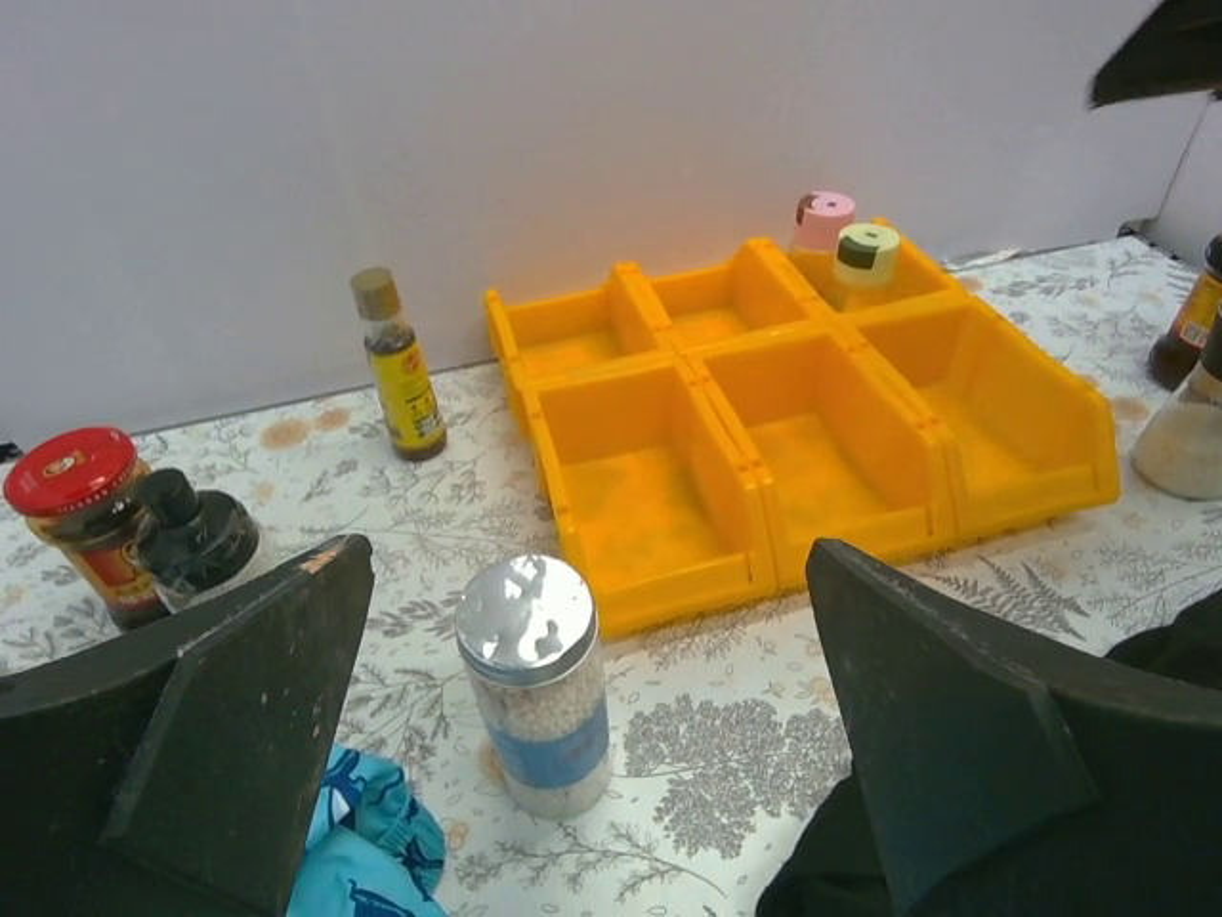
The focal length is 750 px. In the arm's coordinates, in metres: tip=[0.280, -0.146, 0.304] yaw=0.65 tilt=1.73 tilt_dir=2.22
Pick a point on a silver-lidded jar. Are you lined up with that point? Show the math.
Silver-lidded jar: pixel (524, 616)
Where the gripper would land if lowered straight down: below the picture
Gap right in the picture ≈ -0.032 m
Gap up in the picture ≈ 0.085 m
Picture right, in the arm's axes = (cos(yaw), sin(yaw)) = (cos(0.65), sin(0.65)) = (0.796, 0.605)
Picture up, in the arm's axes = (-sin(yaw), cos(yaw)) = (-0.605, 0.796)
Move = gap right × picture right + gap up × picture up = -0.032 × (0.796, 0.605) + 0.085 × (-0.605, 0.796) = (-0.077, 0.048) m
Goal = tip + move = (0.280, -0.146) + (-0.077, 0.048) = (0.203, -0.098) m
Distance to move = √((-0.077)² + 0.048²) = 0.091 m
Lined up (within 0.02 m)? 0.091 ≥ 0.02, so no
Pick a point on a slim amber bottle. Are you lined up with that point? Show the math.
Slim amber bottle: pixel (392, 348)
Where the gripper would land if lowered straight down: below the picture
Gap right in the picture ≈ -0.149 m
Gap up in the picture ≈ 0.346 m
Picture right, in the arm's axes = (cos(yaw), sin(yaw)) = (cos(0.65), sin(0.65)) = (0.796, 0.605)
Picture up, in the arm's axes = (-sin(yaw), cos(yaw)) = (-0.605, 0.796)
Move = gap right × picture right + gap up × picture up = -0.149 × (0.796, 0.605) + 0.346 × (-0.605, 0.796) = (-0.328, 0.185) m
Goal = tip + move = (0.280, -0.146) + (-0.328, 0.185) = (-0.048, 0.039) m
Distance to move = √((-0.328)² + 0.185²) = 0.377 m
Lined up (within 0.02 m)? 0.377 ≥ 0.02, so no
